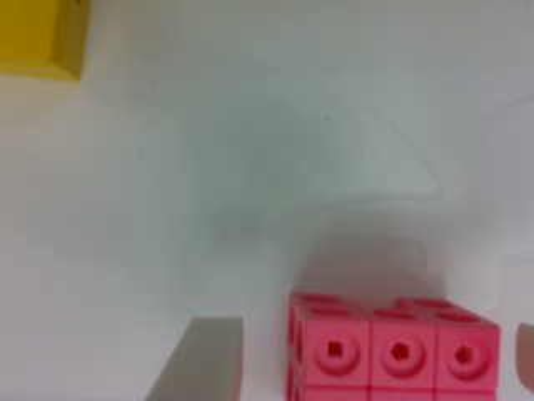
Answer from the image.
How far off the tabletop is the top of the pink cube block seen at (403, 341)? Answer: 0.040 m
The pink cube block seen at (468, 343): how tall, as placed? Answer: 0.040 m
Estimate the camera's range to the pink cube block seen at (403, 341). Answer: 0.153 m
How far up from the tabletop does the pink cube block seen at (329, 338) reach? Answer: 0.040 m
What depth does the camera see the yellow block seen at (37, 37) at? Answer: 0.158 m
